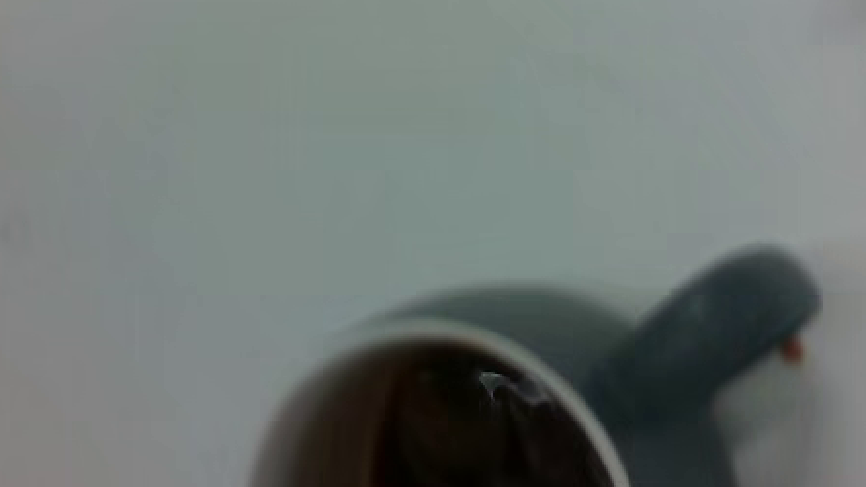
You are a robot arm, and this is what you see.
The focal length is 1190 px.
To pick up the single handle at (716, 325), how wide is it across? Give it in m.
0.019m
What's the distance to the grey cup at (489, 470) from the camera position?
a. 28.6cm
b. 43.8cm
a.
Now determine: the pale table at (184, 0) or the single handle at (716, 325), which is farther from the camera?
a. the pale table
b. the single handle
a.
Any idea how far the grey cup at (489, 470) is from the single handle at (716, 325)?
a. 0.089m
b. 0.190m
a.
